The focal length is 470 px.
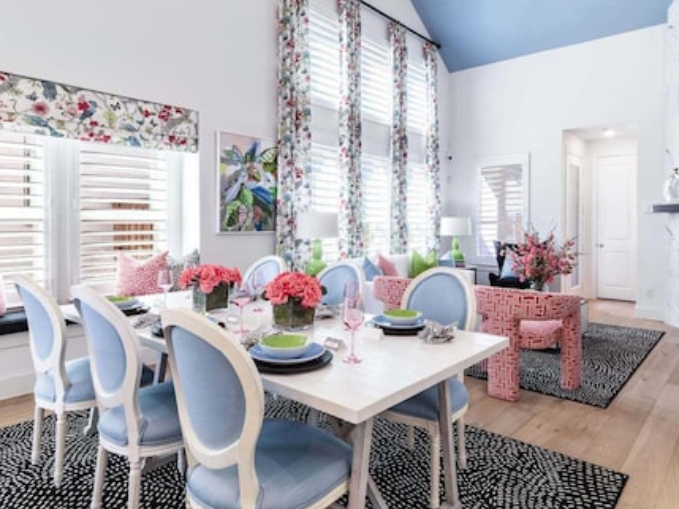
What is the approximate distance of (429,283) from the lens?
2406 millimetres

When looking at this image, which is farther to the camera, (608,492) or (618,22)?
(618,22)

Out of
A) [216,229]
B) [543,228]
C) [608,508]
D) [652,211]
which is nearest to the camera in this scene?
[608,508]

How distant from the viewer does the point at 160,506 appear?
209 centimetres

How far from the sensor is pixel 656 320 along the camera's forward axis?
18.6 ft

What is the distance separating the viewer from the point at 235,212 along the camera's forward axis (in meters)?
4.53

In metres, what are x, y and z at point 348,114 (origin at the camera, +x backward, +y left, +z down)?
(-5.53, -0.12, -1.67)

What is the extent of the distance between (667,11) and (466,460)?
581cm

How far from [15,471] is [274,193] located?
3.12 m

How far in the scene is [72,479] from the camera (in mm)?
2306

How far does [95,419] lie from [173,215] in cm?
206

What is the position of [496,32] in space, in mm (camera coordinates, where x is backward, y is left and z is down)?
(-6405, -2218, -3147)

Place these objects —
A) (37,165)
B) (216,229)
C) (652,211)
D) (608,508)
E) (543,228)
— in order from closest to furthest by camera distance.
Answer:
(608,508) < (37,165) < (216,229) < (652,211) < (543,228)

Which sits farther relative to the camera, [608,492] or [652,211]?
[652,211]

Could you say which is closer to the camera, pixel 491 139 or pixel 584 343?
pixel 584 343

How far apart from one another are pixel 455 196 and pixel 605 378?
435 centimetres

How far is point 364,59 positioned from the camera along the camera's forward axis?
19.5 feet

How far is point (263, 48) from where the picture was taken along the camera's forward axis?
4.69 metres

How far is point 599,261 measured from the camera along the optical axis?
7.36 metres

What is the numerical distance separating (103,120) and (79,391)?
2.23 metres

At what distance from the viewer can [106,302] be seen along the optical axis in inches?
67.9

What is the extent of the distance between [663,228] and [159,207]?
5.74 m

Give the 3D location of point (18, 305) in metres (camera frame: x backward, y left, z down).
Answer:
(-3.56, 2.32, 0.36)
